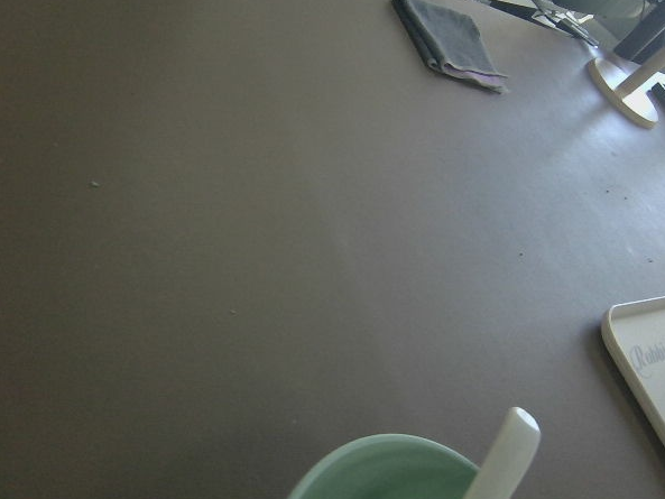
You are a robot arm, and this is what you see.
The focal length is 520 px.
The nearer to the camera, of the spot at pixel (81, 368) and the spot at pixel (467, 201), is the spot at pixel (81, 368).
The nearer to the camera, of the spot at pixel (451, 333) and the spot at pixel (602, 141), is the spot at pixel (451, 333).
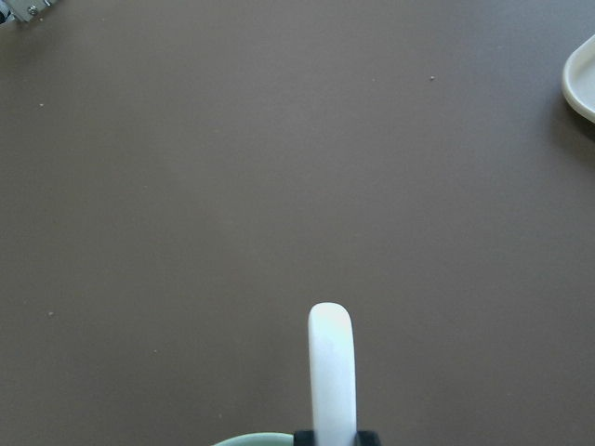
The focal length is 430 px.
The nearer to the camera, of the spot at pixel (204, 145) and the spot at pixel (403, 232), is the spot at pixel (403, 232).
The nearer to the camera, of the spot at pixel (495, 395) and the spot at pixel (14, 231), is the spot at pixel (495, 395).
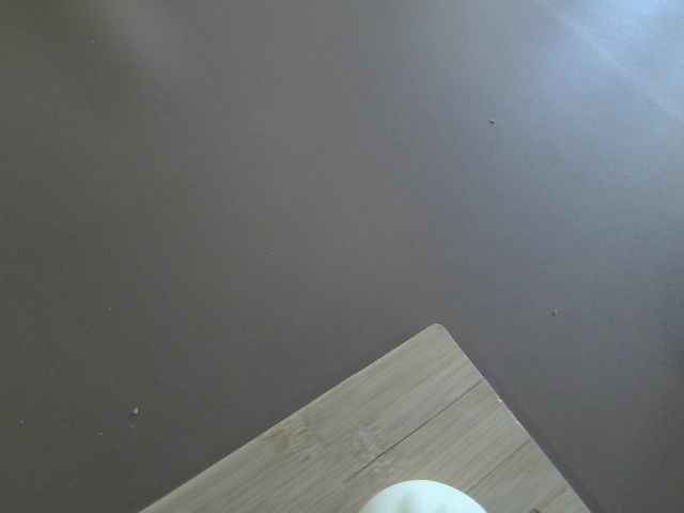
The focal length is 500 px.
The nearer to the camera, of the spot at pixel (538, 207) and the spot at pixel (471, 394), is the spot at pixel (471, 394).
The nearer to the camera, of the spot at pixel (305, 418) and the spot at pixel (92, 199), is the spot at pixel (305, 418).
